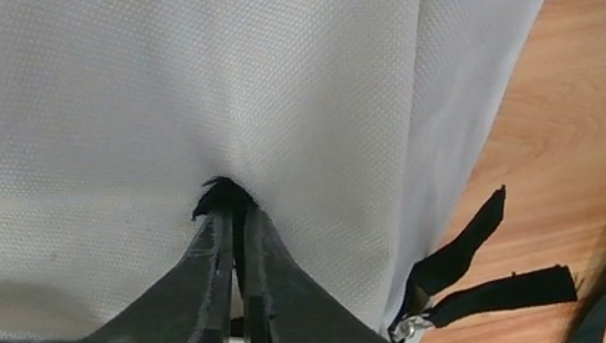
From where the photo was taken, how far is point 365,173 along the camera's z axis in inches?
5.88

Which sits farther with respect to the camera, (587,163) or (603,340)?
(603,340)

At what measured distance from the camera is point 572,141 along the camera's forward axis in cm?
25.5

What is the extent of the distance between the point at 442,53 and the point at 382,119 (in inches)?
1.10

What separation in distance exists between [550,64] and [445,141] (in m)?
0.08

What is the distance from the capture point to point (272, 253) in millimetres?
115

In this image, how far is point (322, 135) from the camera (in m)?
0.14

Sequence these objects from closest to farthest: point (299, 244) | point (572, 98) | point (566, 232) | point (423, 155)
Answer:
point (299, 244) → point (423, 155) → point (572, 98) → point (566, 232)

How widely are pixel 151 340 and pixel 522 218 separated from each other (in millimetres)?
224

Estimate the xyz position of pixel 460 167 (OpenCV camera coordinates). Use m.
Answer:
(0.044, -0.001, 0.187)

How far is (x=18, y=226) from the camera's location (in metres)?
0.14

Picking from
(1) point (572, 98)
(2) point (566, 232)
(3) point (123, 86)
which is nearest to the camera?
(3) point (123, 86)

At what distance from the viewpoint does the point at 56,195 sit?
13.9 cm

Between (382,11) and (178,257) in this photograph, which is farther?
(178,257)

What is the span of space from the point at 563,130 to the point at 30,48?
7.90 inches

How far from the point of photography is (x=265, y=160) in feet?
0.48

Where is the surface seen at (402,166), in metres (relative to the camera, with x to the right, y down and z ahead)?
(0.023, -0.001, 0.151)

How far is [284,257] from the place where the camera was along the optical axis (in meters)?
0.11

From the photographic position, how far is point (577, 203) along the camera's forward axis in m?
0.28

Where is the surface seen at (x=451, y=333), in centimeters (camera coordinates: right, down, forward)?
(6.7, 7.4, 30.3)

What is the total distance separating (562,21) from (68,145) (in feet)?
0.55

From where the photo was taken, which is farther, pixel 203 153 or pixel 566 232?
pixel 566 232
